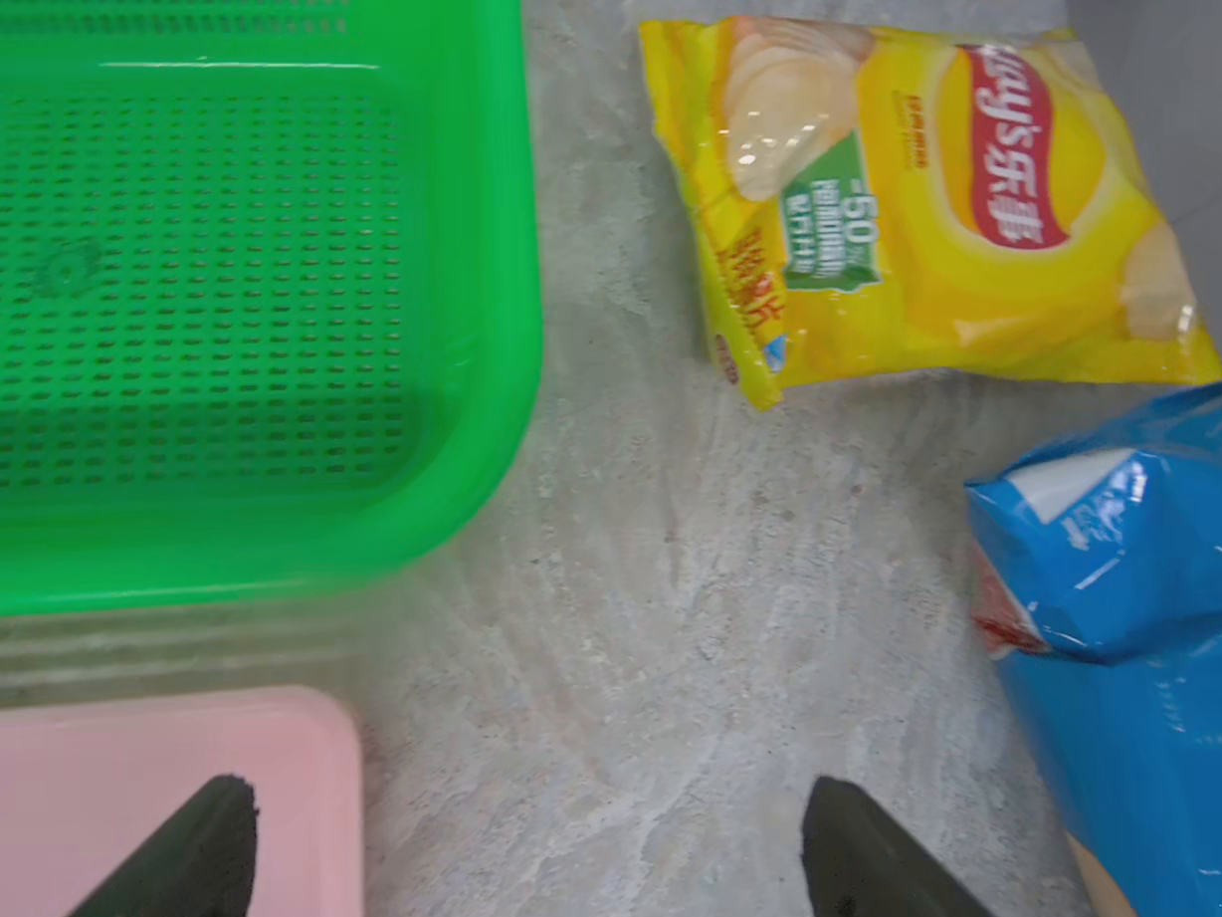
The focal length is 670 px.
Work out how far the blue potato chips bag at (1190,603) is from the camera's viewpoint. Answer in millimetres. 204 mm
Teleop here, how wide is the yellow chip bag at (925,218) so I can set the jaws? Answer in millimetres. 124 mm
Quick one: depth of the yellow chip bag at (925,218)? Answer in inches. 9.7 in
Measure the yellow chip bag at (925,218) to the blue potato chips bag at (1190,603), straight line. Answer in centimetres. 14.1 cm
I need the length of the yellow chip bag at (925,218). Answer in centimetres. 17.8 cm
